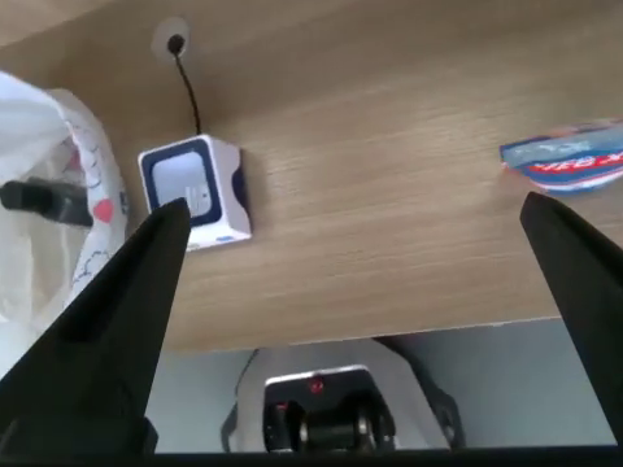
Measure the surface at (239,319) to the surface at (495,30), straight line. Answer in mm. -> roughly 422 mm
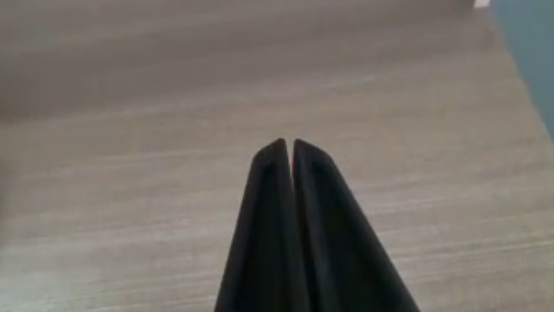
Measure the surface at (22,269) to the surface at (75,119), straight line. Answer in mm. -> roughly 157 mm
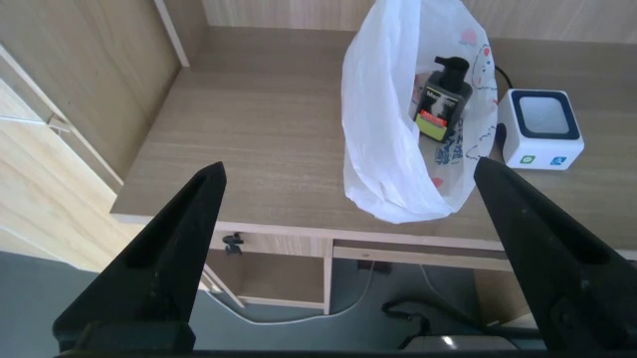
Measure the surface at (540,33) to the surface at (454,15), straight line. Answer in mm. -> roughly 322 mm
